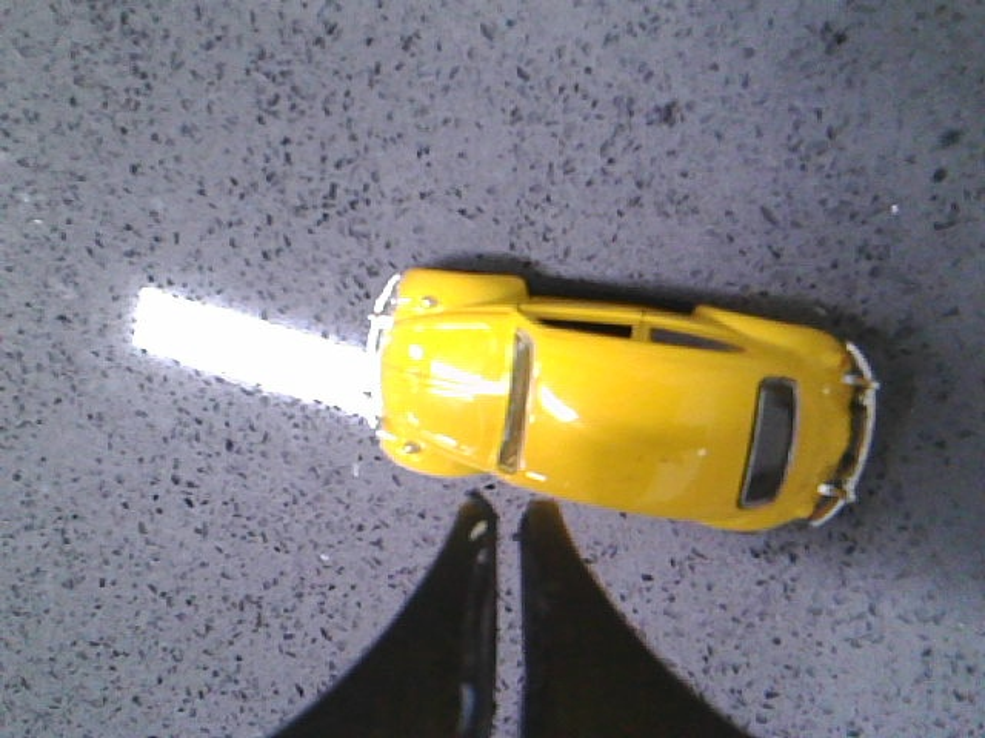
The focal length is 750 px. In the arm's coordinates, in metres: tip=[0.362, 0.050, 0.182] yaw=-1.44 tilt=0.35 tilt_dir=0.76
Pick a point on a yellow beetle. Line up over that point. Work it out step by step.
Yellow beetle: pixel (713, 415)
Where the gripper would land: (537, 496)
Gap right in the image: about 0.034 m
Gap up in the image: about 0.017 m
Image right, in the arm's axes = (cos(yaw), sin(yaw)) = (cos(-1.44), sin(-1.44)) = (0.130, -0.991)
Image up, in the arm's axes = (-sin(yaw), cos(yaw)) = (0.991, 0.130)
Move = gap right * image right + gap up * image up = 0.034 * (0.130, -0.991) + 0.017 * (0.991, 0.130) = (0.021, -0.031) m
New position = tip + move = (0.362, 0.050) + (0.021, -0.031) = (0.383, 0.019) m
Distance to move = sqrt(0.021^2 + (-0.031)^2) = 0.037 m
Already lined up (within 0.02 m)? 0.037 >= 0.02, so no
